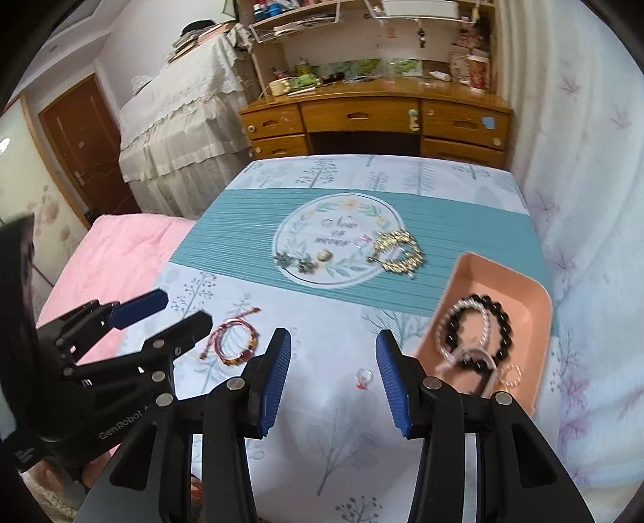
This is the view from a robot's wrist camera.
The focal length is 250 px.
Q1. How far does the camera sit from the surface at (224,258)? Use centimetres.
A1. 39.2 centimetres

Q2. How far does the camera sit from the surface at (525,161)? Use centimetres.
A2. 51.4 centimetres

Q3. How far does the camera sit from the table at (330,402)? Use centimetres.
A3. 23.0 centimetres

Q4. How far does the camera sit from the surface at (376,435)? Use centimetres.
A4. 20.1 centimetres

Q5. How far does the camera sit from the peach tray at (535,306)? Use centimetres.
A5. 22.0 centimetres

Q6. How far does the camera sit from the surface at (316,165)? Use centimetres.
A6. 52.3 centimetres

